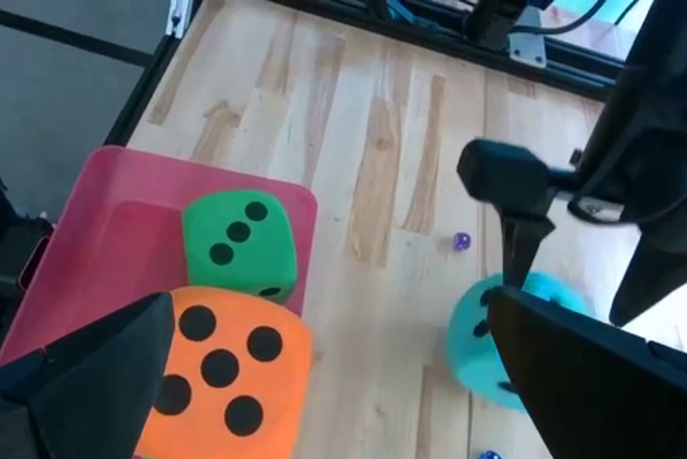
Input: If an editor dragged the two together until they overlapped, respecting occlusion by depth, which of the orange-red die at (223, 419) or the green die at (238, 236) would get covered?
A) the green die
B) the orange-red die
Output: A) the green die
Input: A helper must lay a rope straight from the camera to one object. Which requires the shortest rope, the orange-red die at (223, 419) or the green die at (238, 236)?
A) the green die
B) the orange-red die
Output: B) the orange-red die
